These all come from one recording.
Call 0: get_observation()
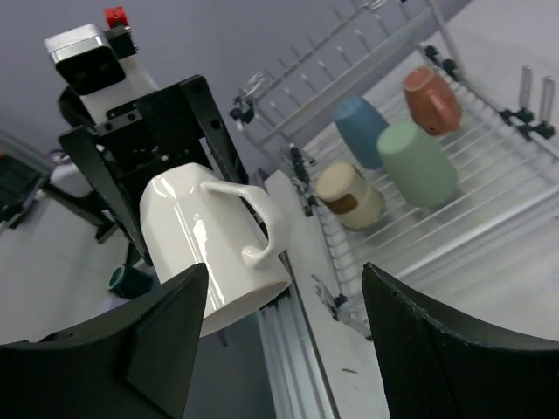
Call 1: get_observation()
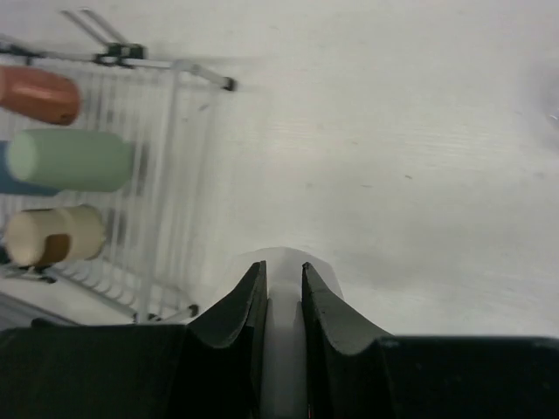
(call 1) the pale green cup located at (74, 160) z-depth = 37 centimetres
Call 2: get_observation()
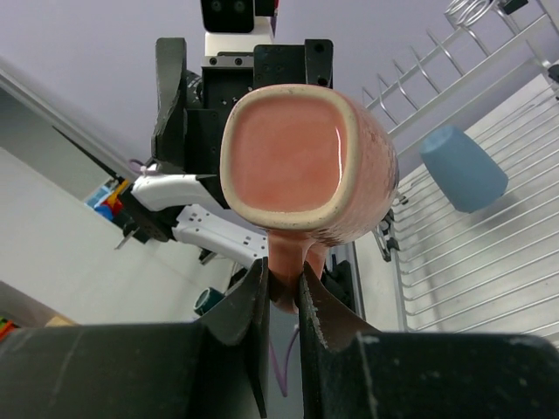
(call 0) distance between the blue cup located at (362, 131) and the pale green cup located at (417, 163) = 13 centimetres
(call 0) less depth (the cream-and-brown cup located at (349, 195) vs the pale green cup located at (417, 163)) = the pale green cup
